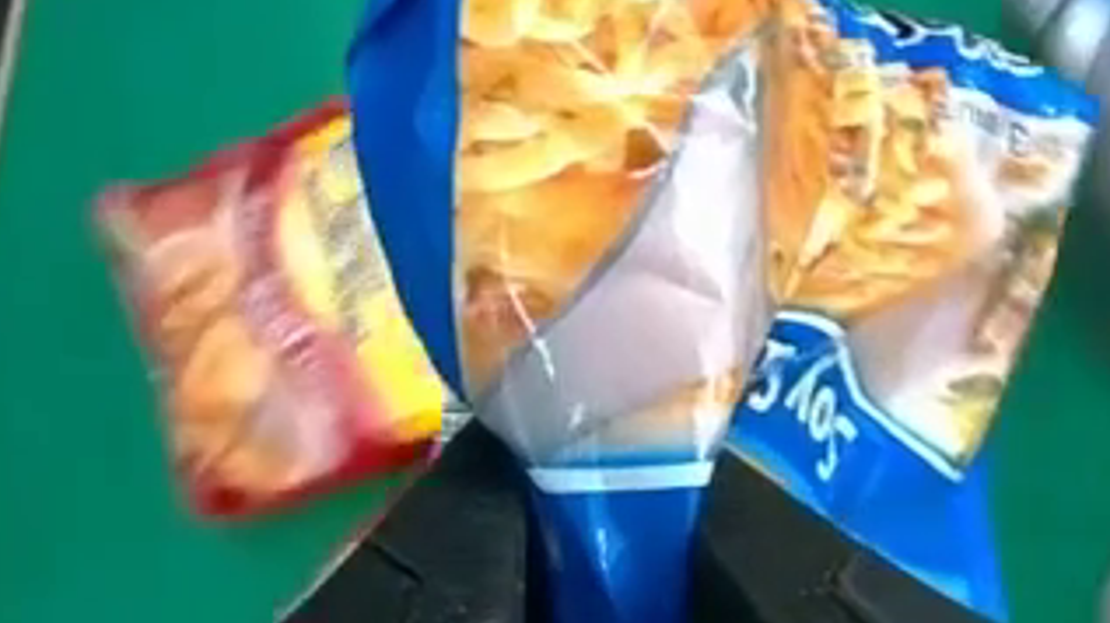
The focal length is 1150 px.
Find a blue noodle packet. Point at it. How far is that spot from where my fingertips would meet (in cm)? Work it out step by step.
Where the fingertips would meet: at (601, 467), depth ~ 10.9 cm
Blue noodle packet: at (586, 106), depth ~ 8.6 cm
Forward = object depth - fingertip depth = 8.6 - 10.9 = -2.3 cm
Right of the fingertips ~ -0.3 cm
Down from the fingertips ~ -3.1 cm
Straight-line distance = sqrt(forward**2 + right**2 + down**2) = sqrt((-2.3)**2 + (-0.3)**2 + (-3.1)**2) = 3.9 cm
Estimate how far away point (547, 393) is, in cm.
8.4
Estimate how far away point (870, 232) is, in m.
0.102
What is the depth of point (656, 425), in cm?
8.3
